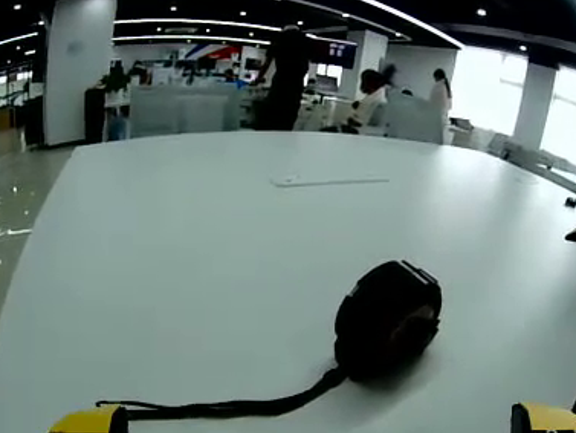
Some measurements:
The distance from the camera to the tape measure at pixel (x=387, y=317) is 0.2 m.
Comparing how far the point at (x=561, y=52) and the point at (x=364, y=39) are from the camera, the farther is the point at (x=364, y=39).
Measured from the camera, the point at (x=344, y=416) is 0.2 m away.
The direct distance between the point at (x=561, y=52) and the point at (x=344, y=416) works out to 6.8 m.
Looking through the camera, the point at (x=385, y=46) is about 6.7 m away.
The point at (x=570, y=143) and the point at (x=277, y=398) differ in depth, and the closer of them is the point at (x=277, y=398).
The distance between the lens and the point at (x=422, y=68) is 6.4 m.
